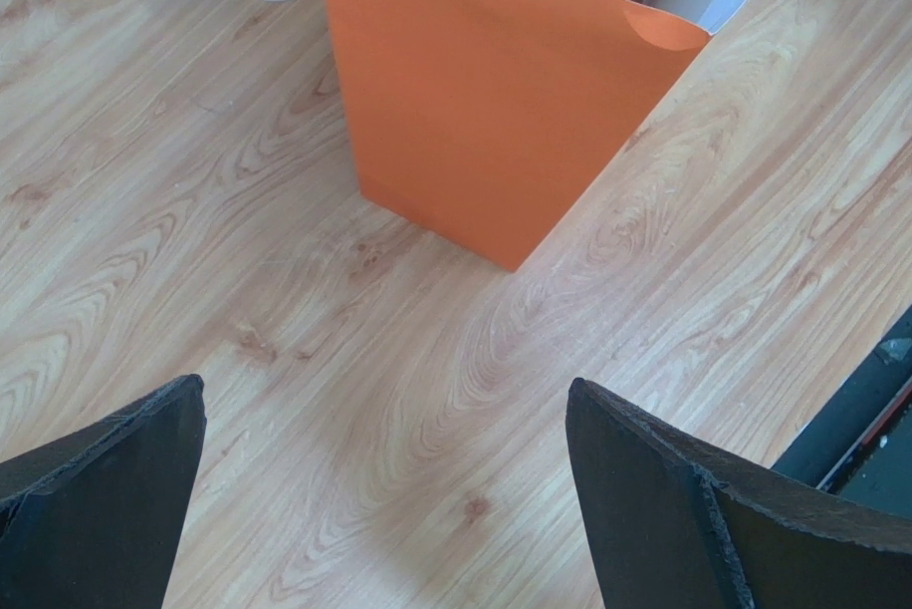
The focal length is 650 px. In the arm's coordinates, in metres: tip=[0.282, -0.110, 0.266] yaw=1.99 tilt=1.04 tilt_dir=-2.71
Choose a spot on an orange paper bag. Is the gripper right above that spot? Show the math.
Orange paper bag: at (509, 68)
Where the gripper would land: (400, 417)
Offset right in the image ≈ 0.036 m
Offset up in the image ≈ 0.102 m
Image right, in the arm's axes = (cos(yaw), sin(yaw)) = (cos(1.99), sin(1.99)) = (-0.407, 0.913)
Image up, in the arm's axes = (-sin(yaw), cos(yaw)) = (-0.913, -0.407)
Move = offset right × image right + offset up × image up = 0.036 × (-0.407, 0.913) + 0.102 × (-0.913, -0.407) = (-0.108, -0.009) m
New position = tip + move = (0.282, -0.110) + (-0.108, -0.009) = (0.174, -0.119) m
Length of the move = √((-0.108)² + (-0.009)²) = 0.108 m
Lined up (within 0.02 m)? 0.108 ≥ 0.02, so no
